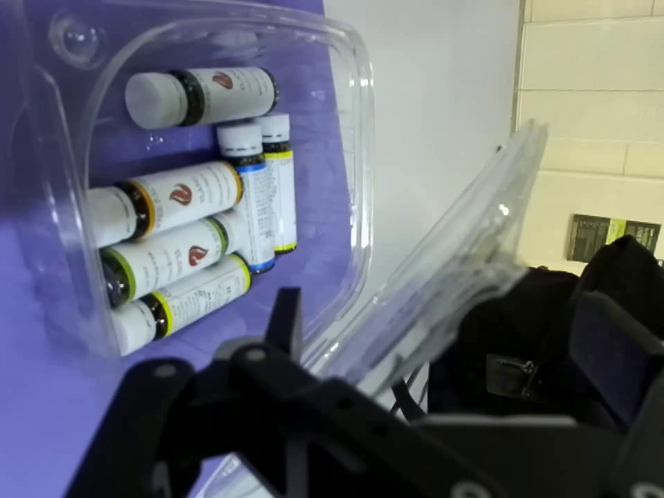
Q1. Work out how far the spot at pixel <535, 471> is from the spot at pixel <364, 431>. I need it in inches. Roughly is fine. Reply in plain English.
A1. About 1 inch.

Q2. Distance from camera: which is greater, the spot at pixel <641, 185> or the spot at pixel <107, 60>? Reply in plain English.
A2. The spot at pixel <641, 185>, it's more distant.

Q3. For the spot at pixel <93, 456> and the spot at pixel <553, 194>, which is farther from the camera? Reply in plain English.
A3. The farther one is the spot at pixel <553, 194>.

